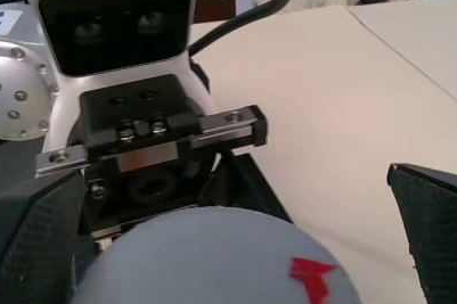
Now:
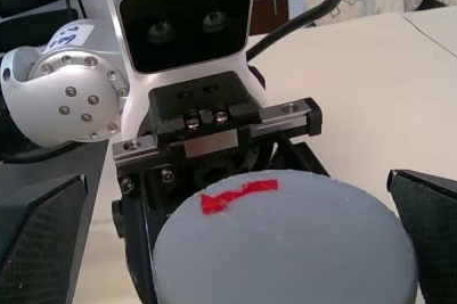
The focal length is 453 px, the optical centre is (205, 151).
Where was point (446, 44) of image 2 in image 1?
[388, 42]
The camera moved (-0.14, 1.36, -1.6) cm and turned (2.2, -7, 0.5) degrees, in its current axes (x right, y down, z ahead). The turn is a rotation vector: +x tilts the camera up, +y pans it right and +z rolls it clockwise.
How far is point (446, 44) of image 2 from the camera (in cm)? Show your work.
Match in image 1: (388, 42)
Lens distortion: small
With the camera's turn undone = (388, 42) rotated by (-2.2, 7, -0.5) degrees = (453, 52)
Disparity in y = 52 − 44 = 8 px, too small to triangulate
Depth ≈ 52.8 cm
